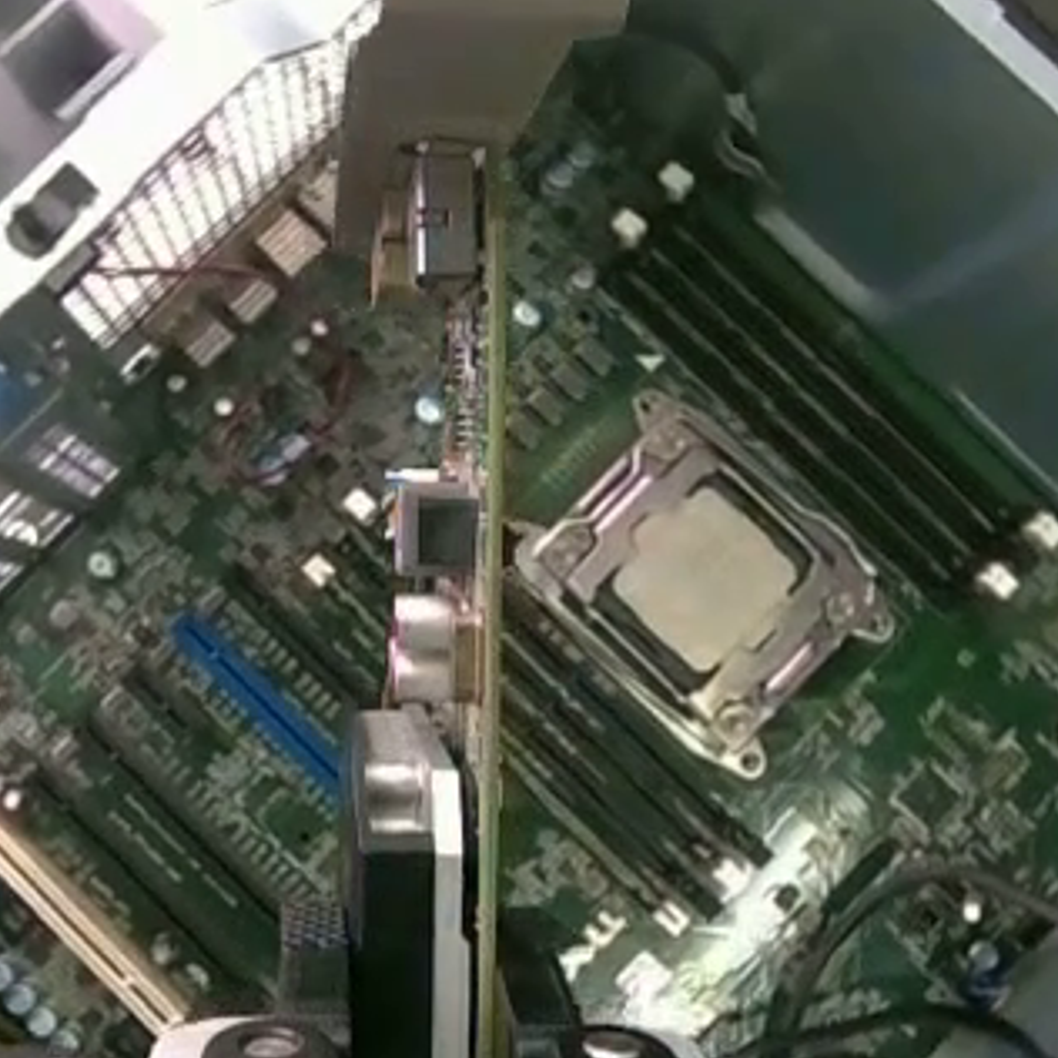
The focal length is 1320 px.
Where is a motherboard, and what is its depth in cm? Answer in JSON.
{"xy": [808, 647], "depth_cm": 38.4}
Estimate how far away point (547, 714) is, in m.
0.386
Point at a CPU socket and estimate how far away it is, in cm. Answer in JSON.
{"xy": [688, 570], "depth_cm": 38.4}
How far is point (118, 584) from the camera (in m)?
0.394
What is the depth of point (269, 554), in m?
0.392
